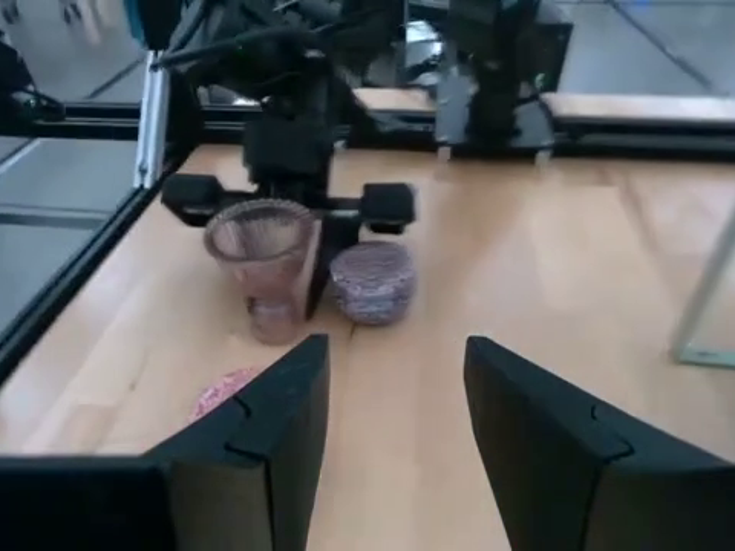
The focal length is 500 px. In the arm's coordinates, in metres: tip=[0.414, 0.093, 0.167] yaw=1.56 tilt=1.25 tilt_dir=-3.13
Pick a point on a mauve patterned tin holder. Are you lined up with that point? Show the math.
Mauve patterned tin holder: pixel (371, 283)
Spot straight below the gripper: below the picture
Error right in the picture ≈ -0.007 m
Error up in the picture ≈ 0.192 m
Picture right, in the arm's axes = (cos(yaw), sin(yaw)) = (cos(1.56), sin(1.56)) = (0.011, 1.000)
Picture up, in the arm's axes = (-sin(yaw), cos(yaw)) = (-1.000, 0.011)
Move = error right × picture right + error up × picture up = -0.007 × (0.011, 1.000) + 0.192 × (-1.000, 0.011) = (-0.192, -0.005) m
New position = tip + move = (0.414, 0.093) + (-0.192, -0.005) = (0.222, 0.088) m
Length of the move = √((-0.192)² + (-0.005)²) = 0.192 m
Lined up (within 0.02 m)? 0.192 ≥ 0.02, so no
